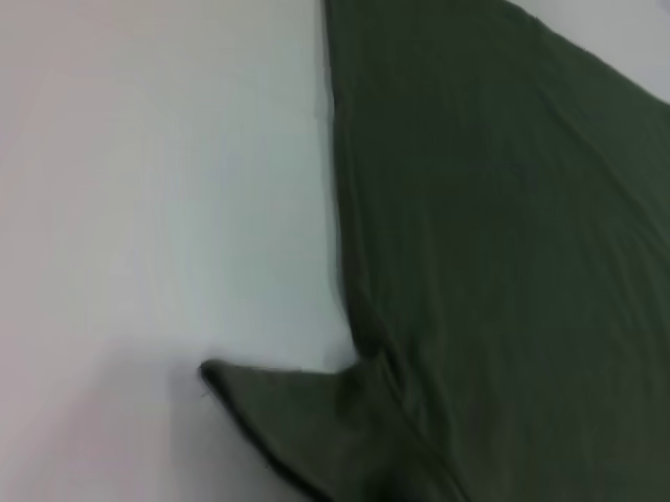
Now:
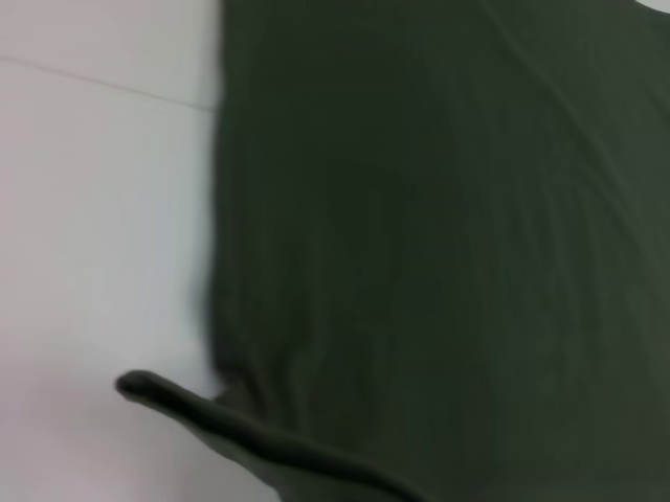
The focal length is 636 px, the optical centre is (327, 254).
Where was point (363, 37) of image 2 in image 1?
[446, 79]
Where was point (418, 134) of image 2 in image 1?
[500, 164]
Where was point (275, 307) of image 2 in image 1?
[402, 293]
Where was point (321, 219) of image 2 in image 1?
[431, 222]
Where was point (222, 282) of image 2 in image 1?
[353, 263]
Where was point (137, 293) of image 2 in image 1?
[282, 261]
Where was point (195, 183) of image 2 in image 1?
[322, 174]
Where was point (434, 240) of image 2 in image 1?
[528, 256]
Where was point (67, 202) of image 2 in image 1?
[219, 172]
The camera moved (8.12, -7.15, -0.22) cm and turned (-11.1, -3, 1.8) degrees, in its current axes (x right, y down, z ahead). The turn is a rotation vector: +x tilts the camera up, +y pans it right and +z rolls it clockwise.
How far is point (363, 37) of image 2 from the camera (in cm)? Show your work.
Same point in image 1: (446, 79)
Lens distortion: small
Without the rotation = (446, 79) rotated by (11.1, 3, -1.8) degrees = (484, -71)
Disparity in x = 484 - 363 = 121 px
Pixels from centre = 484 - 327 = 157 px
Depth = (focal length · move right - pixels from centre · move ahead) / disparity = (636 · 8.12 - 157 · (-0.22)) / 121 = (5164.32 - (-34.54)) / 121 = 5198.86 / 121 = 43.0 cm
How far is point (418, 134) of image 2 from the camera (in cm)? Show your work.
Same point in image 1: (500, 164)
Lens distortion: small
Without the rotation = (500, 164) rotated by (11.1, 3, -1.8) degrees = (541, 24)
Disparity in x = 541 - 418 = 123 px
Pixels from centre = 541 - 327 = 214 px
Depth = (focal length · move right - pixels from centre · move ahead) / disparity = (636 · 8.12 - 214 · (-0.22)) / 123 = (5164.32 - (-47.08)) / 123 = 5211.4 / 123 = 42.4 cm
